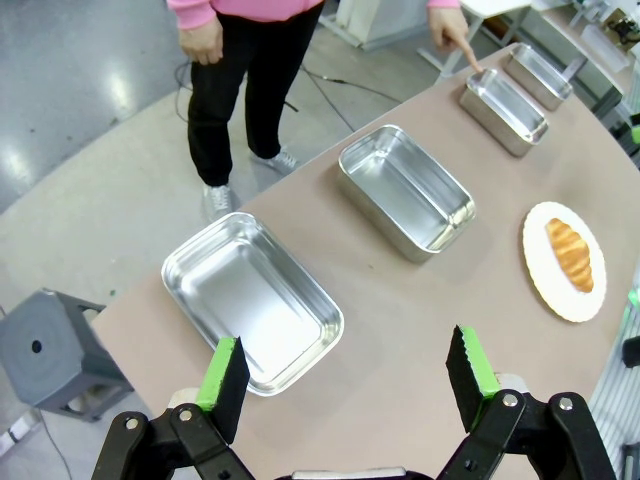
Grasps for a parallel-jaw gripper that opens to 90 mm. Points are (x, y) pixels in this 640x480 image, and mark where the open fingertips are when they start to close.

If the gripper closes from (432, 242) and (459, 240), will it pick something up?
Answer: No

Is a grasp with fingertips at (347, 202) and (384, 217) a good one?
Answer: No

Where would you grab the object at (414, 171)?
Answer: [[332, 148], [368, 169]]

